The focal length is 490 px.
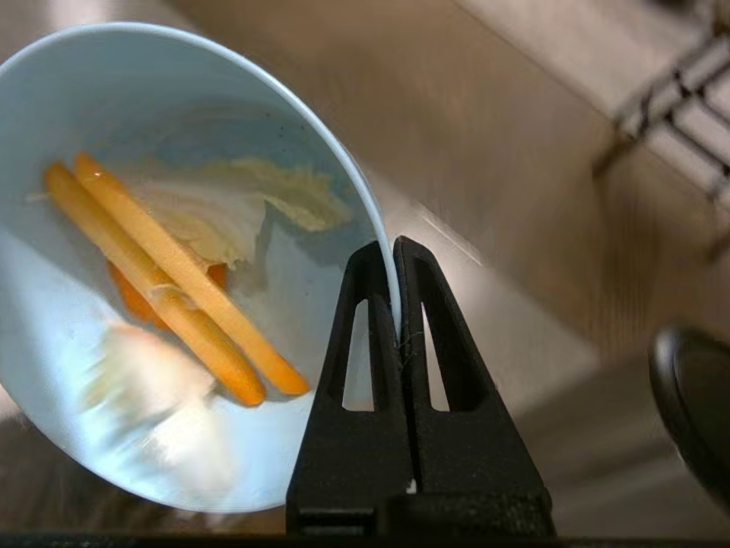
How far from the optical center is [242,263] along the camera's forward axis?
15.8cm

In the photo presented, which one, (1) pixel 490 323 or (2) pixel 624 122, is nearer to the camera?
(1) pixel 490 323

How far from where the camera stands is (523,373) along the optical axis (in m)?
0.841

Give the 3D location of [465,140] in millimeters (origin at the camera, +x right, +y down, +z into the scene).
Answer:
(258, -343, 1269)

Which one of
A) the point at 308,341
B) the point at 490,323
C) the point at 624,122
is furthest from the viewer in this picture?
the point at 624,122

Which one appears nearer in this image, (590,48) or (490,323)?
(490,323)

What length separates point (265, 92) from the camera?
117 millimetres

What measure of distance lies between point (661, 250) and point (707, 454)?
3.741 ft

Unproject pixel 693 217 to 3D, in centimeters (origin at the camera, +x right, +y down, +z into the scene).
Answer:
(108.0, -18.6, 163.1)

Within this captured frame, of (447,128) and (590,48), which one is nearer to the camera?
(447,128)

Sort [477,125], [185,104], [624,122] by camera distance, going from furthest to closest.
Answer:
[624,122], [477,125], [185,104]

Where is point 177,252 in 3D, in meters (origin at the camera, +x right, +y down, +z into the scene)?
(-0.054, -0.006, 0.140)

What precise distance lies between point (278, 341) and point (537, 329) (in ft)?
2.790

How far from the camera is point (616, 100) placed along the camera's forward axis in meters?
1.896

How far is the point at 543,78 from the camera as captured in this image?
1791mm

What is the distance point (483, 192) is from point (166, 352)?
107.1cm

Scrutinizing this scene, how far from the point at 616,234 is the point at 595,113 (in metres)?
0.698

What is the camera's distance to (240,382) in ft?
0.502

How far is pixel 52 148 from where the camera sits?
0.429 ft

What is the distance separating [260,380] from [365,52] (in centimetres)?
130.5

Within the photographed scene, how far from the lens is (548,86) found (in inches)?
69.72

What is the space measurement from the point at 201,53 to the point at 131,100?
32 mm

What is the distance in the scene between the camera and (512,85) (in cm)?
163.2
